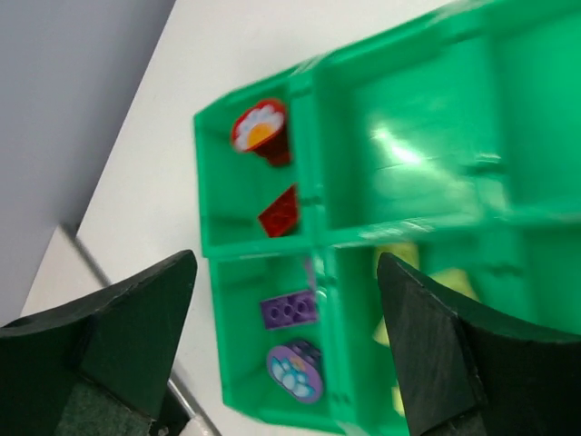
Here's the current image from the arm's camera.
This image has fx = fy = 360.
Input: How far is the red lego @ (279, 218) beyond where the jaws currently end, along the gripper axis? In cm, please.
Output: Approx. 14.2 cm
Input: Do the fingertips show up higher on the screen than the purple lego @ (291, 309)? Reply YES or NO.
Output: YES
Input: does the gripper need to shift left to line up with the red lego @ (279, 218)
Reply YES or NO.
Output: YES
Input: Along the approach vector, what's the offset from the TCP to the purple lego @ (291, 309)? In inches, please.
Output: Approx. 2.8 in
